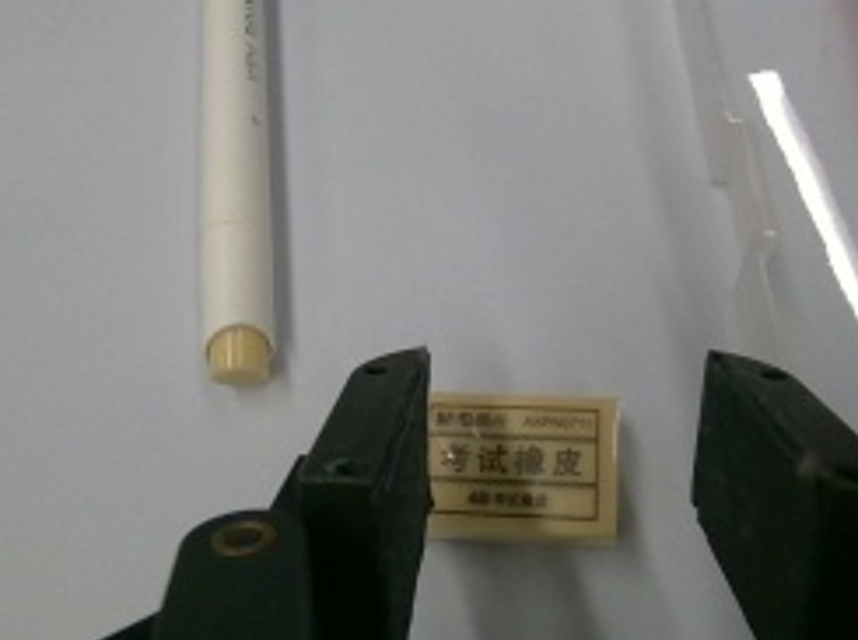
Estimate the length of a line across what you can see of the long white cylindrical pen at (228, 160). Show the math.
Real size: about 1.2 cm
Endpoints: (201, 160), (267, 160)
Size in pixels = 267 - 201 = 66 px
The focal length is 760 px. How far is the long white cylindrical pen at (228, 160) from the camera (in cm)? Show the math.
Distance = focal length * real size / size in pixels = 760 * 1.2 / 66 = 13.8 cm
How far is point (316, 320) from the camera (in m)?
0.144
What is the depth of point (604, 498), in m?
0.117
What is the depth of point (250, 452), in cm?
13.7
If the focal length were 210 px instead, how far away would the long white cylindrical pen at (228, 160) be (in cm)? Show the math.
Distance = focal length * real size / size in pixels = 210 * 1.2 / 66 = 3.8 cm
